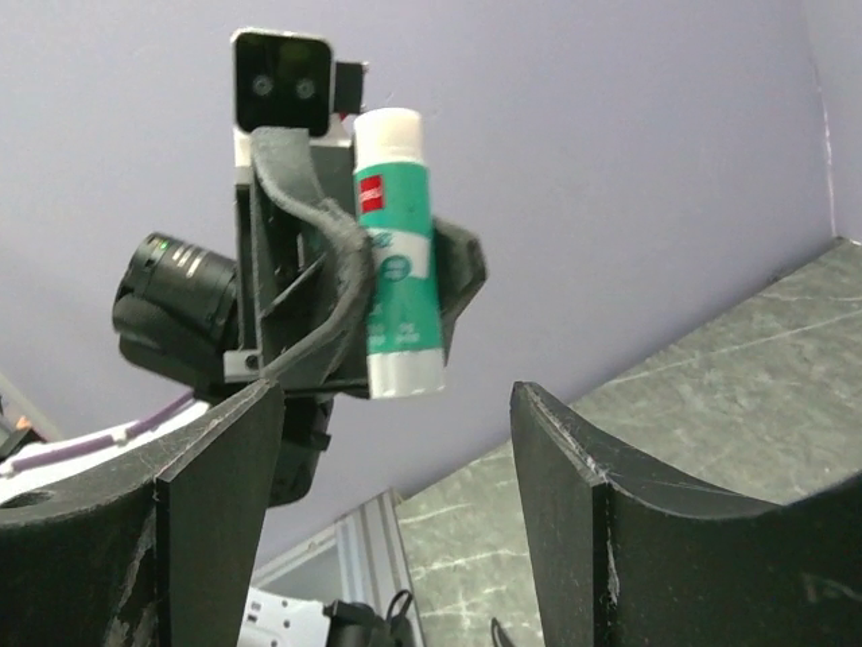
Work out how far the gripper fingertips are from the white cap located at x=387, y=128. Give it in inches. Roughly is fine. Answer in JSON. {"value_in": 3}
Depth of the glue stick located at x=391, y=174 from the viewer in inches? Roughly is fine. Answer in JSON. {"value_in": 6}
